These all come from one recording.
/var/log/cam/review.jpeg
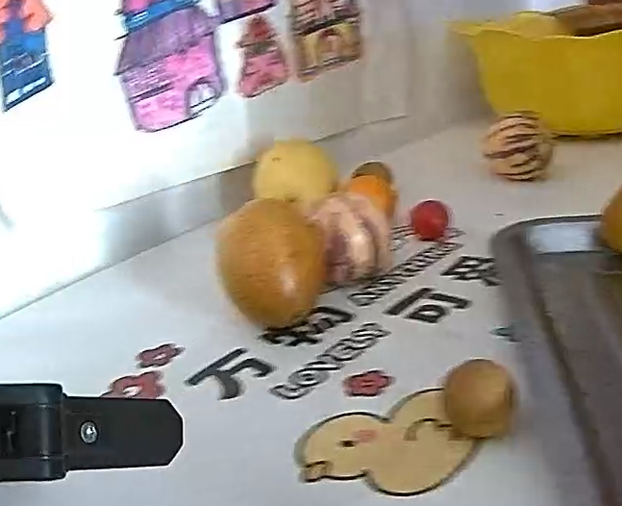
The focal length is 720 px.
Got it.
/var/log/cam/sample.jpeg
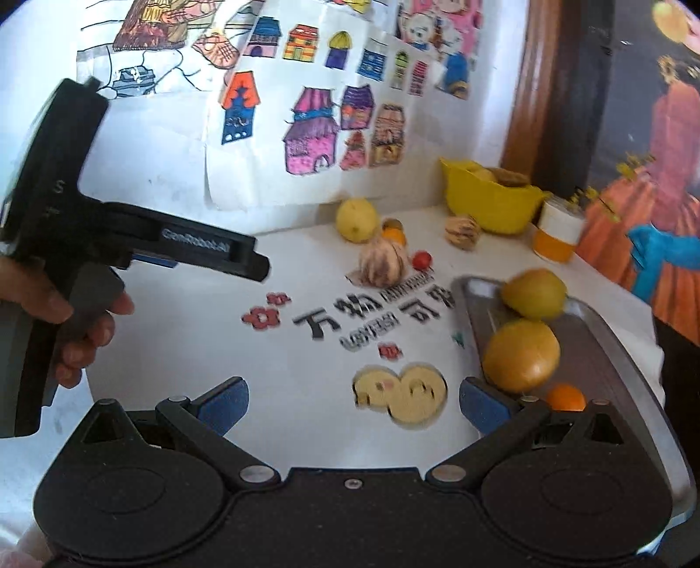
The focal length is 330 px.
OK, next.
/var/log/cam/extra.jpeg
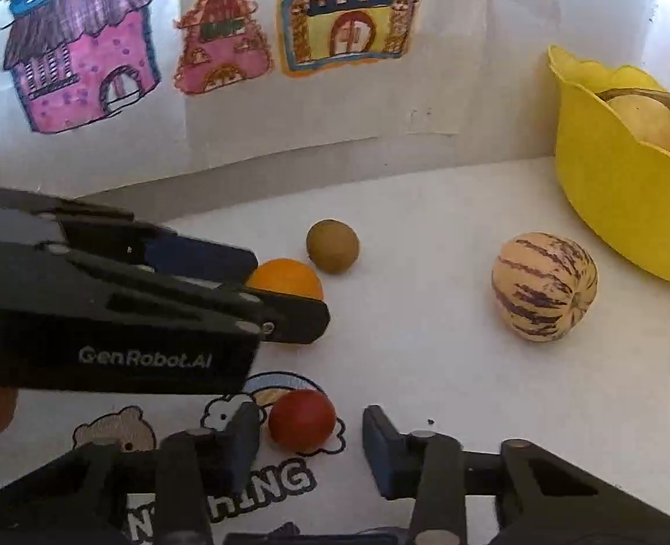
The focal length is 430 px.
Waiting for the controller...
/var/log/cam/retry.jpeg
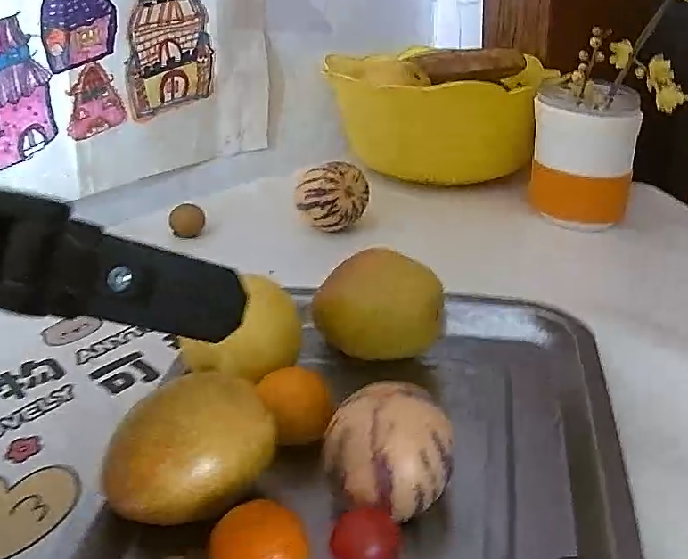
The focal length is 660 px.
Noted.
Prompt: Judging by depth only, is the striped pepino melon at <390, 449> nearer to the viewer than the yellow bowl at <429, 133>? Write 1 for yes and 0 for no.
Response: 1

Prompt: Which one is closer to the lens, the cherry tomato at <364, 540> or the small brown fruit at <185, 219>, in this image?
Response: The cherry tomato sits closer.

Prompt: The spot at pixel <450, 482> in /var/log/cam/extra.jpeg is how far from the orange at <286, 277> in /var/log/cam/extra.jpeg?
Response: Best guess: 12.6 centimetres.

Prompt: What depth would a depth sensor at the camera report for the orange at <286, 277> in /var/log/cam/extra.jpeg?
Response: The orange at <286, 277> in /var/log/cam/extra.jpeg sits about 18.5 centimetres away.

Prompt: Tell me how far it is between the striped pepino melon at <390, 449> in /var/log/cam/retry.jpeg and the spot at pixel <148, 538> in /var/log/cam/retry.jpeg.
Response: About 10.0 centimetres.

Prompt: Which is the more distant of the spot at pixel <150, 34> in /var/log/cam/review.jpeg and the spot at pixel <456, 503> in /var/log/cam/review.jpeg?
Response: The spot at pixel <150, 34> in /var/log/cam/review.jpeg, I'd say.

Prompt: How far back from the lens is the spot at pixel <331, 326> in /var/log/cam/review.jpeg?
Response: About 33.8 centimetres.

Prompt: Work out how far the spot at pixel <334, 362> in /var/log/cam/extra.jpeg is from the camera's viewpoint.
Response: 18.8 centimetres from the camera.

